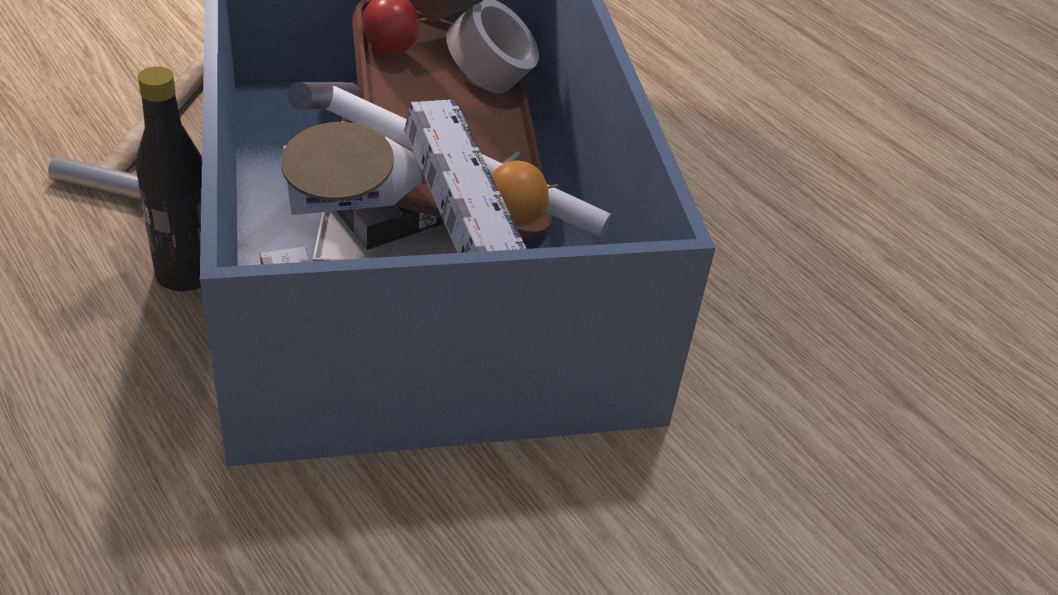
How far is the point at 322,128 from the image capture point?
1107mm

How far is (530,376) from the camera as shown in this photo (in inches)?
39.49

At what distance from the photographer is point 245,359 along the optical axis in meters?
0.926

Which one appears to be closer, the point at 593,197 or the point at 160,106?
the point at 160,106

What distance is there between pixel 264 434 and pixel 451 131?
32.7 cm

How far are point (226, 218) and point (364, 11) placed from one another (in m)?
0.393

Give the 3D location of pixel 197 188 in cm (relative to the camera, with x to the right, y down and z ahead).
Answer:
(-31.0, -10.2, 109.5)

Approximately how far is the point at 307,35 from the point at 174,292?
399 millimetres

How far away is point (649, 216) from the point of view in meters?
1.065

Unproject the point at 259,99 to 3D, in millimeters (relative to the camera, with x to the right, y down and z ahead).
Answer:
(-324, -238, 1404)

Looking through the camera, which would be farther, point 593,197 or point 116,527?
point 593,197

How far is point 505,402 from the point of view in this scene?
102.1 centimetres

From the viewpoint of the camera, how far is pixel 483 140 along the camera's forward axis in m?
1.299

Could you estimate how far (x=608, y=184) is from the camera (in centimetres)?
119.3

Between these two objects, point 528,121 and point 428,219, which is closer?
point 428,219

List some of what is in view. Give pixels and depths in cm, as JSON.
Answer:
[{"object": "bottle", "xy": [169, 184], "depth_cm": 107.0}, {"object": "hammer", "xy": [124, 152], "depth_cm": 127.5}]

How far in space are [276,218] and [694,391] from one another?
47.9 centimetres

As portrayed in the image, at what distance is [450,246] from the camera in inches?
48.65
